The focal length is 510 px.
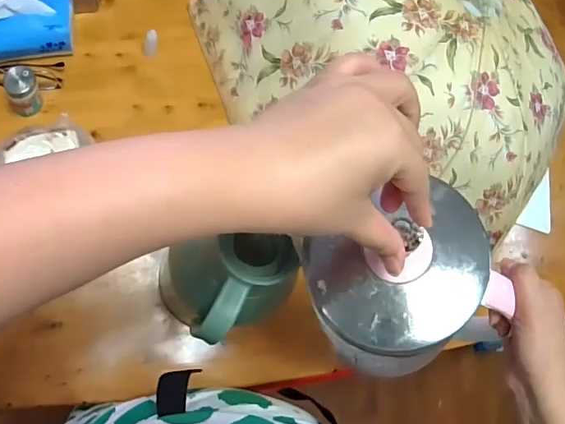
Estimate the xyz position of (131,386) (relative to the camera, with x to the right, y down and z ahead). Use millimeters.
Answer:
(-208, 237, 646)

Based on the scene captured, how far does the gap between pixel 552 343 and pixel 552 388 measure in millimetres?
35

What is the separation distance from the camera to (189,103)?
755 millimetres

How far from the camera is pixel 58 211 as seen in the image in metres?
0.203

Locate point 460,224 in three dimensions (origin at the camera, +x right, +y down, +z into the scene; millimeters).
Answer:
(130, 6, 358)

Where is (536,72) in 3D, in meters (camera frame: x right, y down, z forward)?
(0.393, -0.228, 0.699)

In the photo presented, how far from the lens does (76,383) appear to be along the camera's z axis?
0.620 m

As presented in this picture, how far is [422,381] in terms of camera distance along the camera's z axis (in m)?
1.556

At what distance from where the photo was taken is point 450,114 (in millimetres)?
647

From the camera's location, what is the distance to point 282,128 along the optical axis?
0.247 m

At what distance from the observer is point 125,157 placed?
214mm

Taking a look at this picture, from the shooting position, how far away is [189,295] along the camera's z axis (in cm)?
47.7

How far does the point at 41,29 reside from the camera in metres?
0.652
